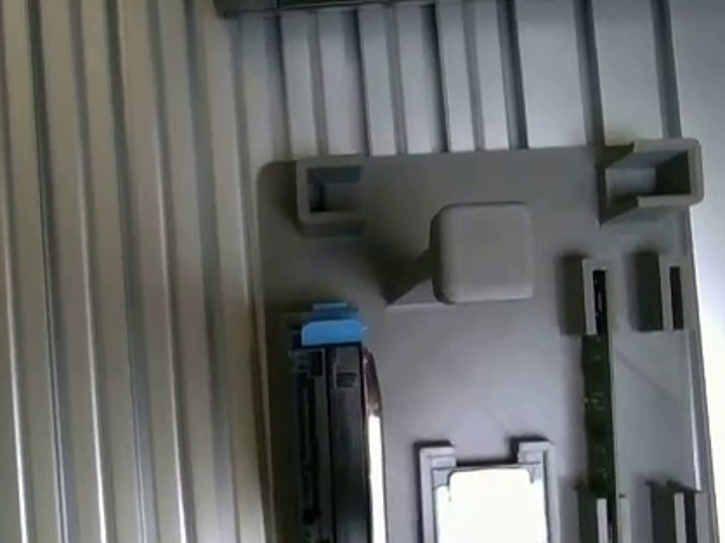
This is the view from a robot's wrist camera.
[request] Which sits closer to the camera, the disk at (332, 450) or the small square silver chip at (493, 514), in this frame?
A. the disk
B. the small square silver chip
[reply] A
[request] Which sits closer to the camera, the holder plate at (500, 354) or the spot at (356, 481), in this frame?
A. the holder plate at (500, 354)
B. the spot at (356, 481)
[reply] B
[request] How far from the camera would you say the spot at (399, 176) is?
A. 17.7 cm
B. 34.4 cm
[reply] B
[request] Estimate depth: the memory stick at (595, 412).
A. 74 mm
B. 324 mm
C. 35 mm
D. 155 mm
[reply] B
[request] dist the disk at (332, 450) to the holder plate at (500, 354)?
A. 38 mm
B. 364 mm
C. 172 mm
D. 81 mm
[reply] C
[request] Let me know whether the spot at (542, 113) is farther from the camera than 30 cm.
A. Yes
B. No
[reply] A
